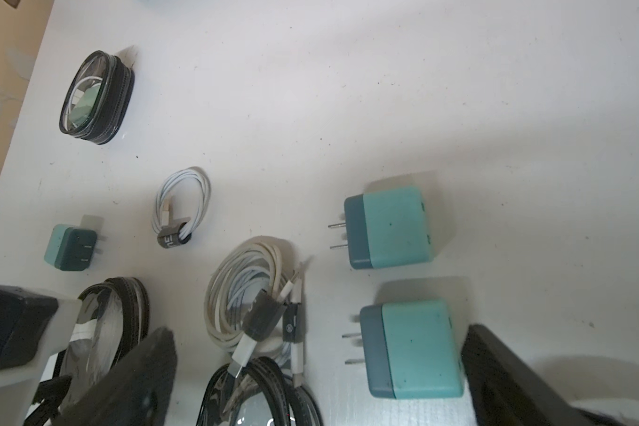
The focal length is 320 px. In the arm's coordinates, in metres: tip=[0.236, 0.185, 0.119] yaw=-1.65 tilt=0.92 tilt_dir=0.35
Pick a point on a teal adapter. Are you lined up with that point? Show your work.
Teal adapter: pixel (409, 349)
Spot straight below the gripper: (392, 322)
Error right in the picture ~ 0.008 m
Error up in the picture ~ -0.012 m
Picture right, in the arm's axes = (cos(yaw), sin(yaw)) = (cos(-1.65), sin(-1.65)) = (-0.079, -0.997)
Picture up, in the arm's axes = (-sin(yaw), cos(yaw)) = (0.997, -0.079)
Move = error right * picture right + error up * picture up = 0.008 * (-0.079, -0.997) + (-0.012) * (0.997, -0.079) = (-0.013, -0.007) m
Goal = tip + move = (0.236, 0.185) + (-0.013, -0.007) = (0.223, 0.178) m
Length of the move = sqrt((-0.013)**2 + (-0.007)**2) = 0.015 m
Lined up (within 0.02 m)? 0.015 < 0.02, so yes
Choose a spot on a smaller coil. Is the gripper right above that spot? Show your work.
Smaller coil: pixel (181, 204)
Spot straight below the gripper: (392, 322)
Error right in the picture ~ -0.205 m
Error up in the picture ~ 0.086 m
Picture right, in the arm's axes = (cos(yaw), sin(yaw)) = (cos(-1.65), sin(-1.65)) = (-0.079, -0.997)
Picture up, in the arm's axes = (-sin(yaw), cos(yaw)) = (0.997, -0.079)
Move = error right * picture right + error up * picture up = -0.205 * (-0.079, -0.997) + 0.086 * (0.997, -0.079) = (0.102, 0.198) m
Goal = tip + move = (0.236, 0.185) + (0.102, 0.198) = (0.338, 0.383) m
Length of the move = sqrt(0.102**2 + 0.198**2) = 0.223 m
Lined up (within 0.02 m)? 0.223 >= 0.02, so no
